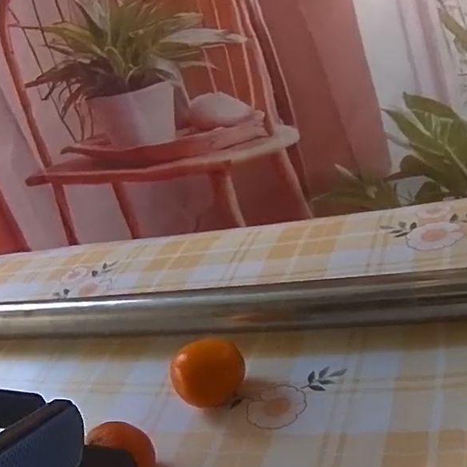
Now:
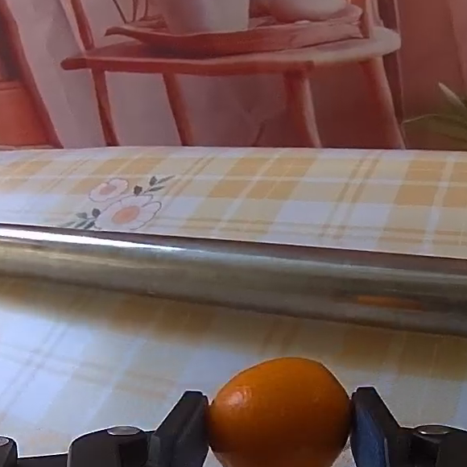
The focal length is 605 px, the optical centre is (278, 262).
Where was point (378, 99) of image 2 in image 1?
[287, 184]
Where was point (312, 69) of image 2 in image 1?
[230, 166]
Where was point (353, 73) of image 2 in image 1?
[264, 165]
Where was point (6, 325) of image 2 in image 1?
[10, 369]
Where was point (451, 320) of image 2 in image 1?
[286, 320]
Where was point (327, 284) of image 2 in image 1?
[210, 310]
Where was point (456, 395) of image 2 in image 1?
[292, 364]
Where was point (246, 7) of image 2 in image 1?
[172, 121]
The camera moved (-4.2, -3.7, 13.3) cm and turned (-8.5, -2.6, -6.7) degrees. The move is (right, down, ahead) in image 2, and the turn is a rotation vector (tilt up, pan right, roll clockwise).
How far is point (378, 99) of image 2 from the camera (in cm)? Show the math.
Match in image 1: (287, 184)
Lens distortion: too large to triangulate
Estimated depth ≈ 63.9 cm
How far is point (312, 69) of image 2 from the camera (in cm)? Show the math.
Match in image 1: (230, 166)
Lens distortion: too large to triangulate
Estimated depth ≈ 64.3 cm
